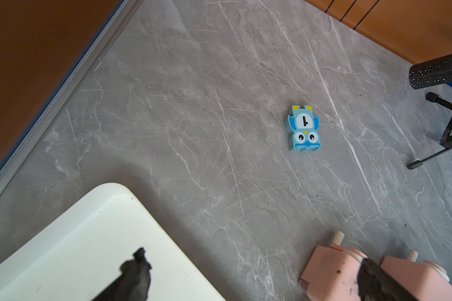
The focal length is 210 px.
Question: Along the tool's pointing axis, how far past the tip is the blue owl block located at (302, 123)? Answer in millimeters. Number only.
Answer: 263

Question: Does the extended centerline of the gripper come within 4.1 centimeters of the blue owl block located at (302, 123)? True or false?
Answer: false

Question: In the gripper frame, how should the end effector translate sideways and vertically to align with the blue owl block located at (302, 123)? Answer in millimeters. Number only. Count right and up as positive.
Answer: 73, -34

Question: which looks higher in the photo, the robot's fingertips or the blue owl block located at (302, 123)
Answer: the blue owl block located at (302, 123)

